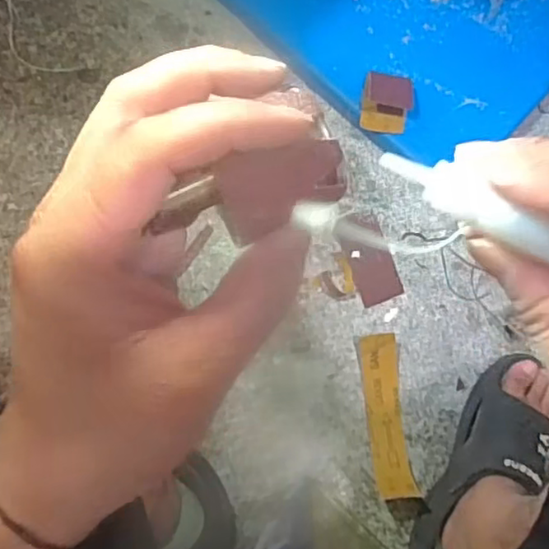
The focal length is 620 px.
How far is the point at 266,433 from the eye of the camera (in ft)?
2.61

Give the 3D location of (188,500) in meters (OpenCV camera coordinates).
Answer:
(-0.091, 0.246, 0.746)

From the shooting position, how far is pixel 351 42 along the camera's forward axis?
79.2 centimetres

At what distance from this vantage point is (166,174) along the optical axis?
166 mm

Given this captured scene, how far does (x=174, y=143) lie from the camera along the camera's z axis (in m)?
0.16

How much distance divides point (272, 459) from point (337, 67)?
501mm

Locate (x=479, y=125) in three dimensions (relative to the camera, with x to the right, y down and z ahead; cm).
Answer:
(26.9, -19.5, 77.8)

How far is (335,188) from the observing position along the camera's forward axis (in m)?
0.20

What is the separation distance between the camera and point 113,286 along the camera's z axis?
0.17m

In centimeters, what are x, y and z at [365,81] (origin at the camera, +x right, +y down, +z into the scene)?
(12.0, -25.3, 78.3)

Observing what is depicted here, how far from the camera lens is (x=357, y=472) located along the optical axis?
0.79 meters

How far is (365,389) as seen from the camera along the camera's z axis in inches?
31.26

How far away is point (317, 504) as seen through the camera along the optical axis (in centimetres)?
78.6

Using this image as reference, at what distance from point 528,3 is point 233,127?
789 mm

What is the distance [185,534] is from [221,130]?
2.142 ft
